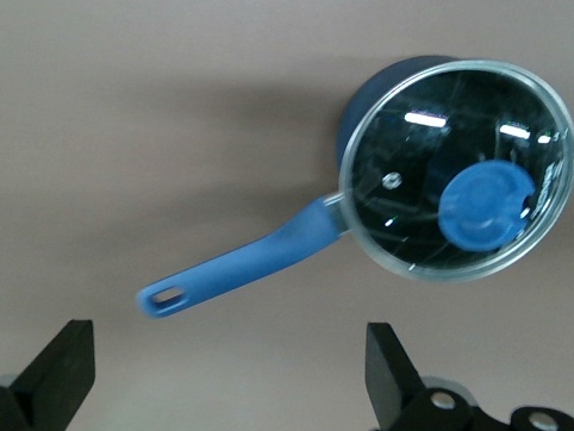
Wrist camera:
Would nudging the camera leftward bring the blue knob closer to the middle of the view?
no
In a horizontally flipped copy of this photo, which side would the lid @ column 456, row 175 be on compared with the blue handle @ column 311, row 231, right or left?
left
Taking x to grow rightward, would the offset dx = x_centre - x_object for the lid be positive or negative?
negative
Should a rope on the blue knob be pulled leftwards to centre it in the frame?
yes
